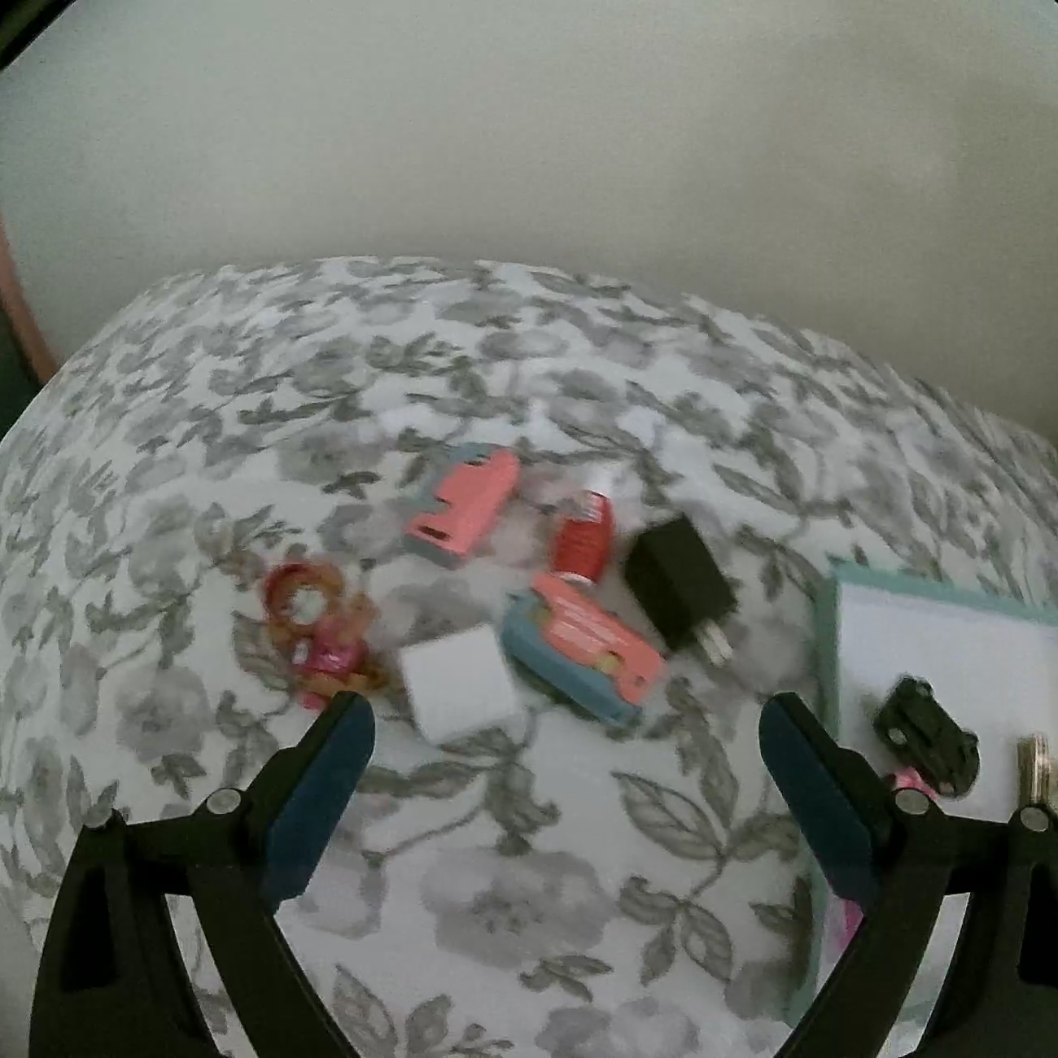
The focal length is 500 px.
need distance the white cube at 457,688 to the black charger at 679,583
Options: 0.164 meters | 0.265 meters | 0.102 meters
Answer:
0.102 meters
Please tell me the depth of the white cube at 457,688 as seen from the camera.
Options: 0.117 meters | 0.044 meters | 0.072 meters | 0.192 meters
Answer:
0.192 meters
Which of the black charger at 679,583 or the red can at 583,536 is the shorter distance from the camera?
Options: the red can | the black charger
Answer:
the black charger
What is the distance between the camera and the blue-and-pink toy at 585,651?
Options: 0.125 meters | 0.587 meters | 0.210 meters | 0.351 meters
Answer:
0.210 meters
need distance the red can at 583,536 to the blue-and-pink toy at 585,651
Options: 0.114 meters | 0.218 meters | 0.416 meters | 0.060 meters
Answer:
0.060 meters
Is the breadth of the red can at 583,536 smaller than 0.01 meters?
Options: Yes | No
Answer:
No
